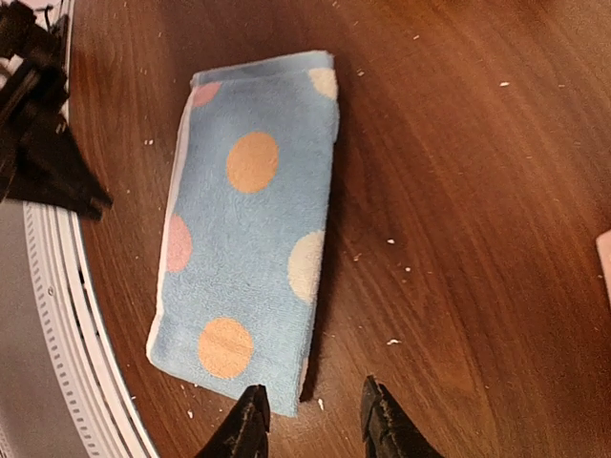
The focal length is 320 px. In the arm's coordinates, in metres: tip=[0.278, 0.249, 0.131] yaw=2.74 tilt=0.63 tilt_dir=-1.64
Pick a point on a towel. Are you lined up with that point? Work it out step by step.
Towel: pixel (242, 240)
Where the gripper would land if it went straight down: (356, 338)
Gap right in the picture ≈ -0.077 m
Gap up in the picture ≈ 0.068 m
Picture right, in the arm's axes = (cos(yaw), sin(yaw)) = (cos(2.74), sin(2.74)) = (-0.920, 0.391)
Picture up, in the arm's axes = (-sin(yaw), cos(yaw)) = (-0.391, -0.920)
Move = gap right × picture right + gap up × picture up = -0.077 × (-0.920, 0.391) + 0.068 × (-0.391, -0.920) = (0.044, -0.093) m
Goal = tip + move = (0.278, 0.249) + (0.044, -0.093) = (0.322, 0.156) m
Length of the move = √(0.044² + (-0.093)²) = 0.103 m
Lined up (within 0.02 m)? 0.103 ≥ 0.02, so no
